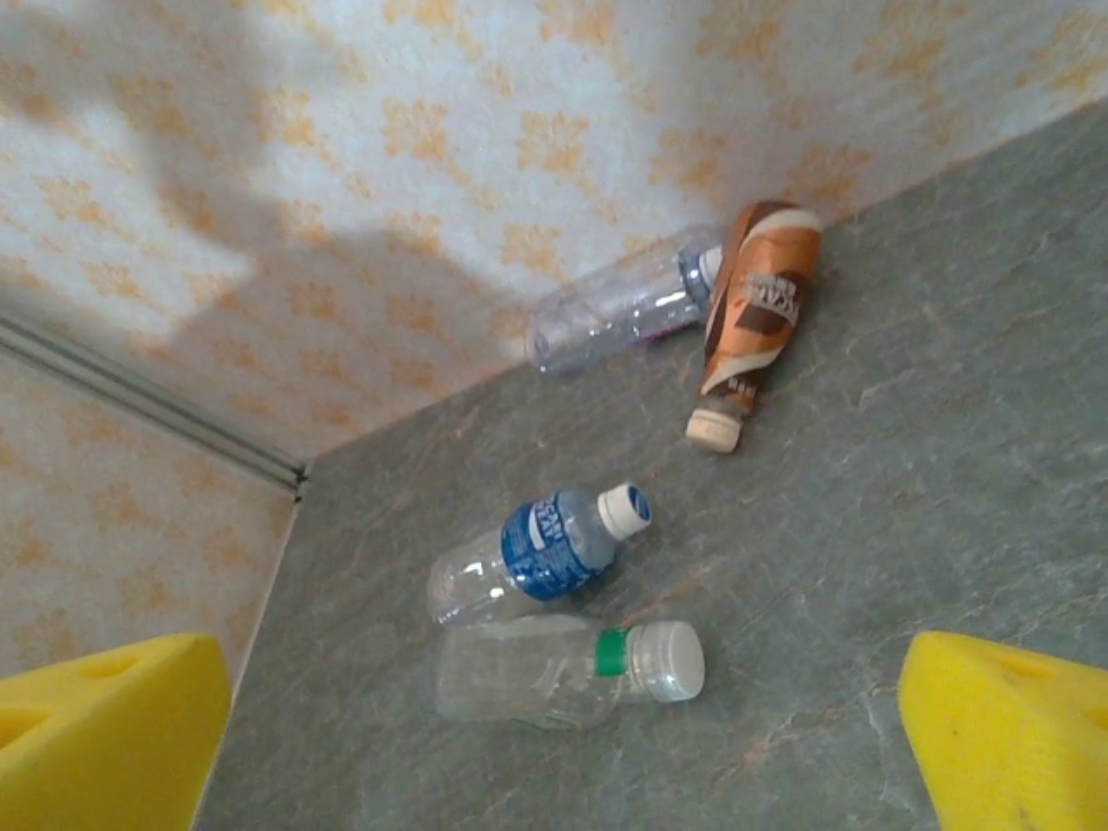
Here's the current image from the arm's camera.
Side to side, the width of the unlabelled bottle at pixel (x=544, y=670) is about 6.0cm.
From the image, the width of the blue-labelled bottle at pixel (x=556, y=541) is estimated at 5.9cm.
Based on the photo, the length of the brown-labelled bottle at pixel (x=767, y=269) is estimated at 16.5cm.
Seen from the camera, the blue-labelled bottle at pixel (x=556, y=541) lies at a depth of 42.1cm.
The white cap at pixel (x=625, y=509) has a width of 3.2cm.
